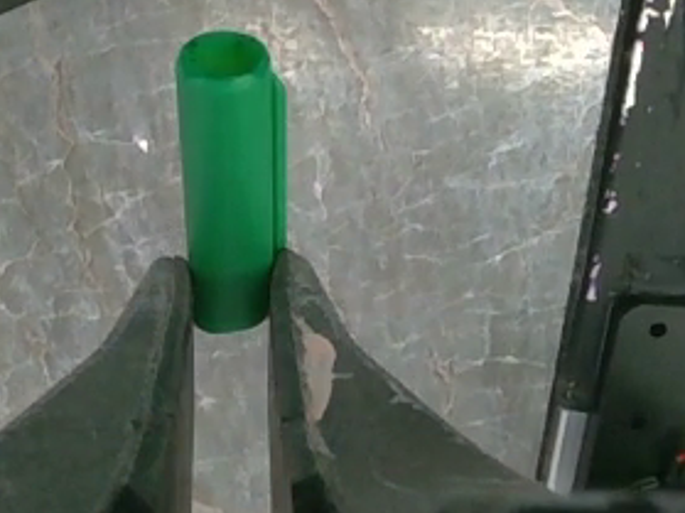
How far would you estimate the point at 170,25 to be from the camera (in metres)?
0.356

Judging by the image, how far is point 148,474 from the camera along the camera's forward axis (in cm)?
9.1

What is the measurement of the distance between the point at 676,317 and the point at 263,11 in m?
0.189

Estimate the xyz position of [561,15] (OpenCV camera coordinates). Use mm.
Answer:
(73, -82, 361)

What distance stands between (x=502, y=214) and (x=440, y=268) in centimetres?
3.0

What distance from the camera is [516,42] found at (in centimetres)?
36.5

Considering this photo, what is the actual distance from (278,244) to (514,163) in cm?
25.7

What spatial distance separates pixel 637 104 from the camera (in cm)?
37.6

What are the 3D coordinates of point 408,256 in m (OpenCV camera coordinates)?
(0.023, -0.001, 0.397)

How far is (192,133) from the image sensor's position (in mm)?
122

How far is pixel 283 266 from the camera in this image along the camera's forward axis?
134 mm

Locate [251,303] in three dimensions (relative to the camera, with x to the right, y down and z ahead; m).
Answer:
(-0.012, 0.006, 0.140)

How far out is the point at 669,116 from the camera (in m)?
0.378

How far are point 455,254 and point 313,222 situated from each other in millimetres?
54

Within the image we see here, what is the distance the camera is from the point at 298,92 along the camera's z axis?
14.50 inches

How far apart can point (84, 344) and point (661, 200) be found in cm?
22.0

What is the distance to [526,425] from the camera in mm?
431
